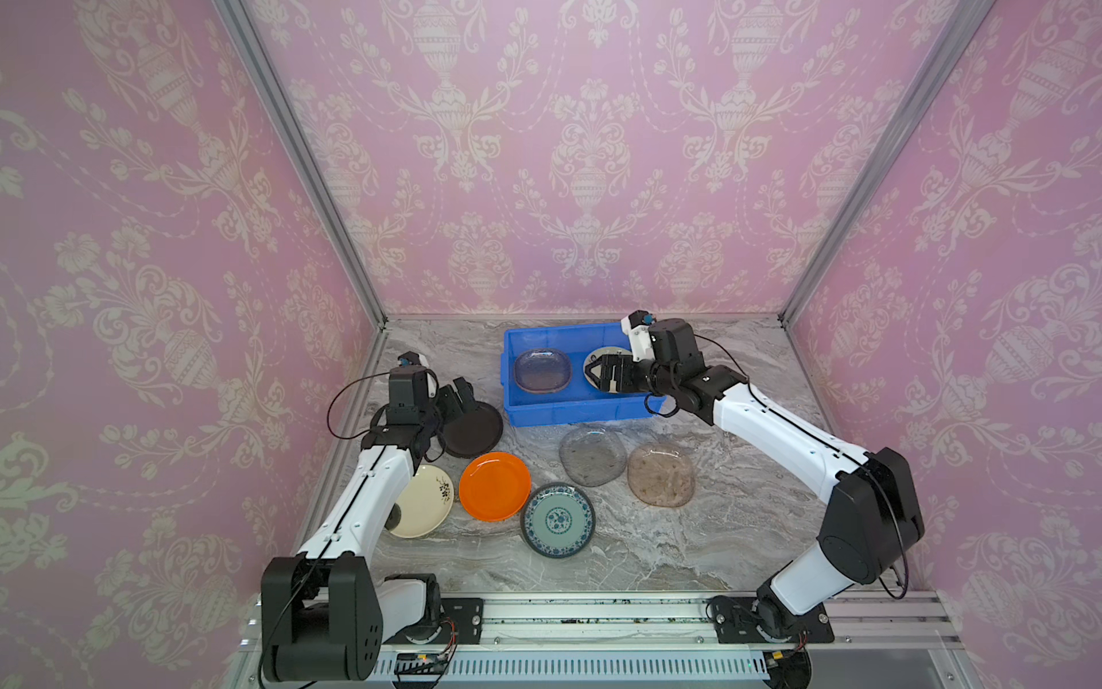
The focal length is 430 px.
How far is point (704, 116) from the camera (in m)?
0.85
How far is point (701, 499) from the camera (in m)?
0.90
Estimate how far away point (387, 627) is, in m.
0.54
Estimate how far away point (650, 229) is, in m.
1.05
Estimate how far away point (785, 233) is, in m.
1.06
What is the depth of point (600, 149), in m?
0.90
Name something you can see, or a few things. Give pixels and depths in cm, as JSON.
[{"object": "grey glass plate", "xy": [592, 456], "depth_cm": 95.7}, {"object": "pink glass plate", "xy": [539, 371], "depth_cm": 109.1}, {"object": "orange round plate", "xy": [495, 486], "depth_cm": 90.6}, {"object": "brown glass plate", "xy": [659, 476], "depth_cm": 93.1}, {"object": "teal patterned round plate", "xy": [558, 521], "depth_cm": 86.6}]
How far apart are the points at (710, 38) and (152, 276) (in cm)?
95.6
